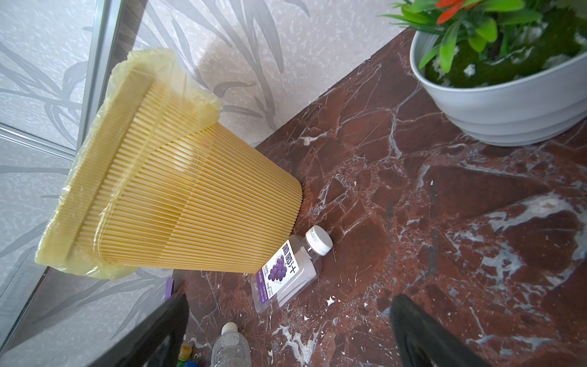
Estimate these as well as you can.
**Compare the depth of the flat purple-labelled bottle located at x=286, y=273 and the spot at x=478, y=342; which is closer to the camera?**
The spot at x=478, y=342 is in front.

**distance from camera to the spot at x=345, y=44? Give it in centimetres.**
Roughly 41.0 cm from the viewpoint.

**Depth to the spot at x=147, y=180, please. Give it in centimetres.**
22.8 cm.

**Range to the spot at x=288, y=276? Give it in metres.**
The spot at x=288, y=276 sits about 0.308 m away.

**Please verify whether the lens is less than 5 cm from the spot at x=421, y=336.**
no

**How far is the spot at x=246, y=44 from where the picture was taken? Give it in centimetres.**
Around 42.4 cm.

